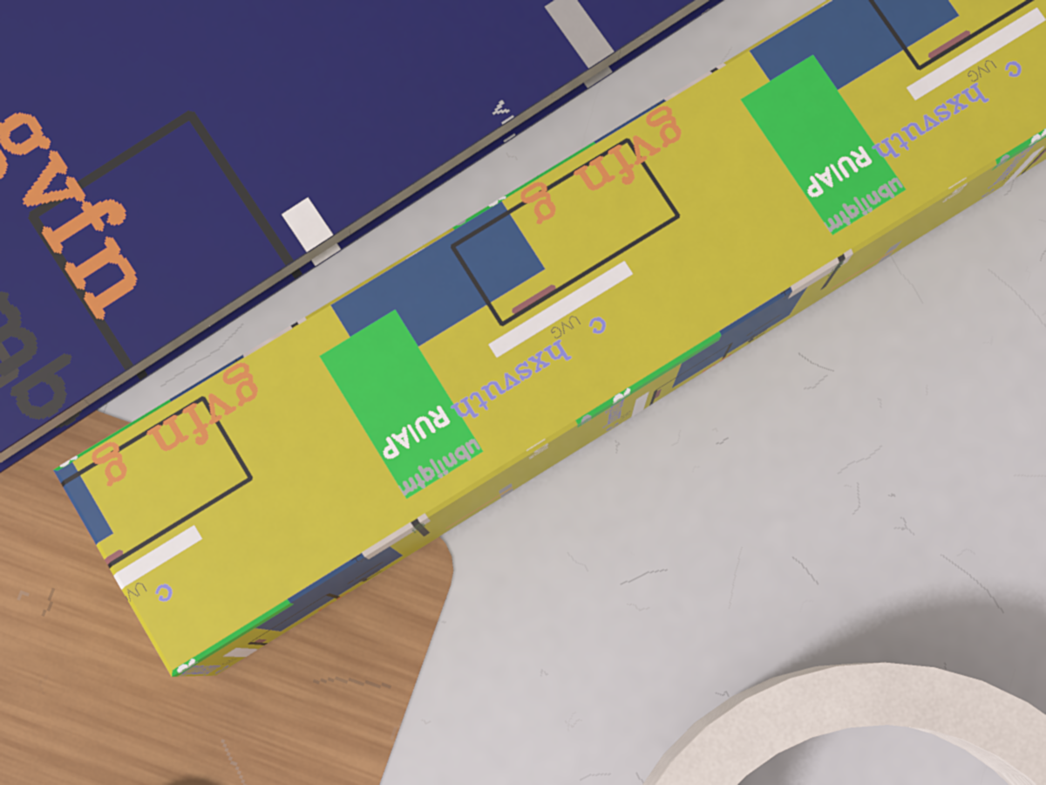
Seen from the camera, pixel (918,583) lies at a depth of 31 cm.
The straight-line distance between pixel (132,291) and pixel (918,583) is 16 cm.
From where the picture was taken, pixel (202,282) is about 31 cm away.
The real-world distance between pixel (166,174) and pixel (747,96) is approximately 11 cm.
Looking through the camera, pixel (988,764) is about 30 cm away.
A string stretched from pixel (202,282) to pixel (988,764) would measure 17 cm.
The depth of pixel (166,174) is 31 cm.
